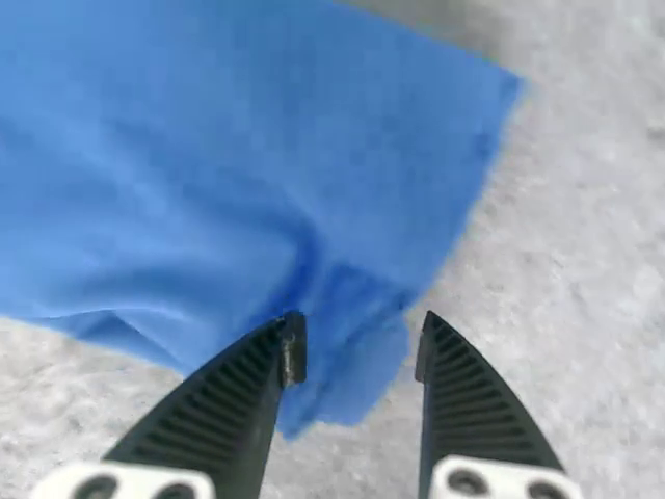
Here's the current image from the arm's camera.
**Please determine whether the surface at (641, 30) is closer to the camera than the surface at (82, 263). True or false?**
true

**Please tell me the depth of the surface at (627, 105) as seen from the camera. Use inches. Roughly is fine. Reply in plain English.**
The depth of the surface at (627, 105) is 6 in.

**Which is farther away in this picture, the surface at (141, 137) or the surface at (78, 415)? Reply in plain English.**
In terms of distance to the camera, between the surface at (141, 137) and the surface at (78, 415) the larger belongs to the surface at (78, 415).

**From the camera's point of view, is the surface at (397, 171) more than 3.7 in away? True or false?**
true

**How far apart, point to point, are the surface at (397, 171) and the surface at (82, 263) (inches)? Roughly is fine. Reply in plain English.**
The direct distance between the surface at (397, 171) and the surface at (82, 263) works out to 4 in.

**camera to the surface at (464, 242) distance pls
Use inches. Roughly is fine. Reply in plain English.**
The surface at (464, 242) has a depth from the camera of 7 in.

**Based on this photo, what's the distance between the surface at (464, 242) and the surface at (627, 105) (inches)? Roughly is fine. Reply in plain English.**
The segment joining the surface at (464, 242) and the surface at (627, 105) has a length of 3 in.

